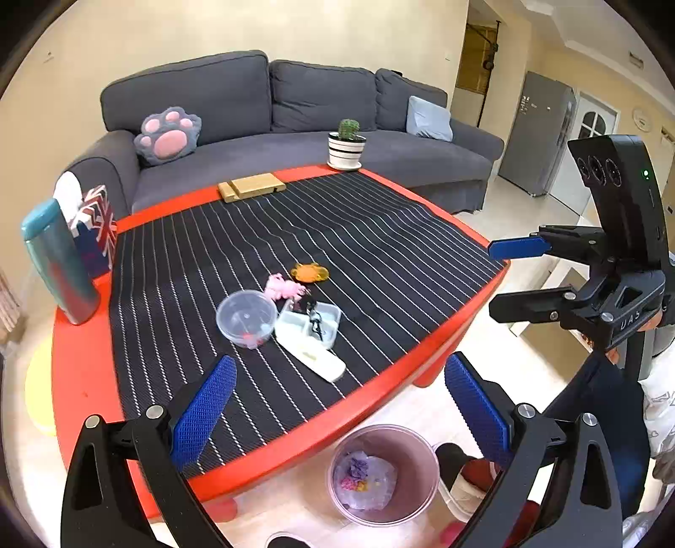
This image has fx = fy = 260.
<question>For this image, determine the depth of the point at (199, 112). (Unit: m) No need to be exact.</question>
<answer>Its depth is about 0.78 meters.</answer>
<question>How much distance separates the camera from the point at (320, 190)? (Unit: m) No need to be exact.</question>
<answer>The depth is 0.51 meters.</answer>
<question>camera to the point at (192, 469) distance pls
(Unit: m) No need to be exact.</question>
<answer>Approximately 0.14 meters.</answer>
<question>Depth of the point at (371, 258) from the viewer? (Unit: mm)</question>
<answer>About 360 millimeters.</answer>
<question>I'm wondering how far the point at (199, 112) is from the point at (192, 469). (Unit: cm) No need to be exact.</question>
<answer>About 117 centimeters, straight-line.</answer>
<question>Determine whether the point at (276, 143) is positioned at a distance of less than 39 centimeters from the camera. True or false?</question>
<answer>False.</answer>
